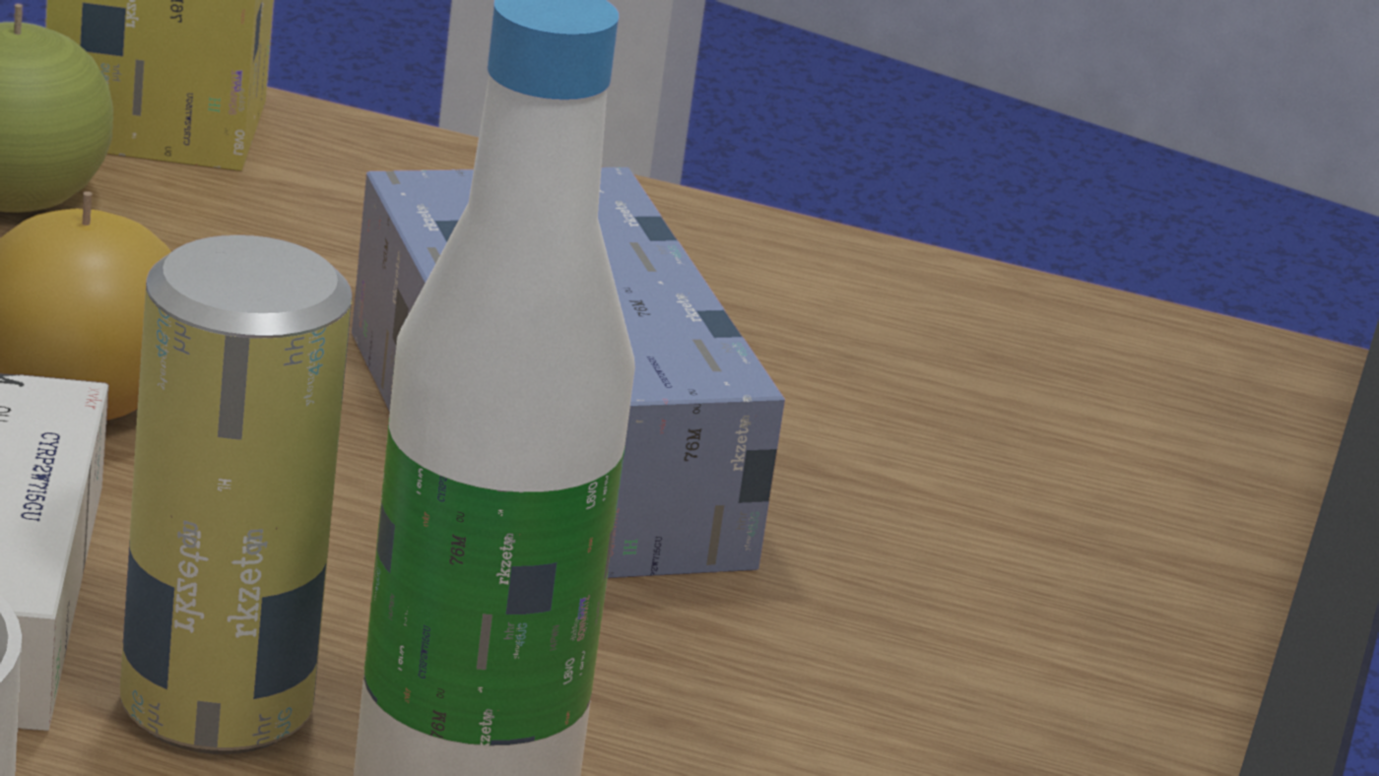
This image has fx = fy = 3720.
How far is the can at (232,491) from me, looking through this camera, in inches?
37.8 inches
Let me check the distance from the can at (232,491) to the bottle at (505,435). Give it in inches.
3.6 inches
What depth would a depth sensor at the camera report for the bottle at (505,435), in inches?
35.8 inches
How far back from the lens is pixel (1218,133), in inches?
149.9 inches
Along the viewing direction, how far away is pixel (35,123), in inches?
48.9 inches
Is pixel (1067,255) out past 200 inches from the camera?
No
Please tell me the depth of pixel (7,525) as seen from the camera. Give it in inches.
40.3 inches
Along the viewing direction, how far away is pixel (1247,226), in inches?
145.2 inches
